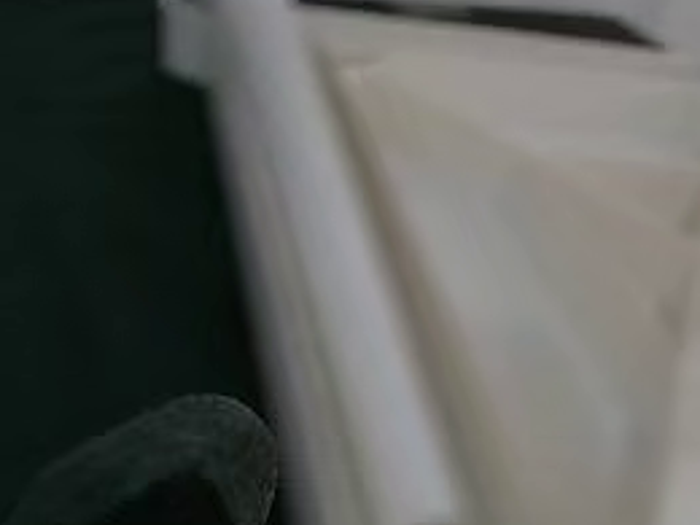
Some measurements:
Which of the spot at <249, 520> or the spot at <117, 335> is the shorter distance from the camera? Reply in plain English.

The spot at <249, 520> is closer.

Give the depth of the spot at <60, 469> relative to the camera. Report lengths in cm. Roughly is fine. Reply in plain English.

That's 8 cm.

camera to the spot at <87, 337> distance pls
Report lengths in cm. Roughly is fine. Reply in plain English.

Close to 35 cm.

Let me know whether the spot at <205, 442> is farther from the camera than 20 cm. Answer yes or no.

No.

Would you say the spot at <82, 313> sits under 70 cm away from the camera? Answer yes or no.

Yes.

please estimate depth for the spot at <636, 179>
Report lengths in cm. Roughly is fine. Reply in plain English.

About 48 cm.

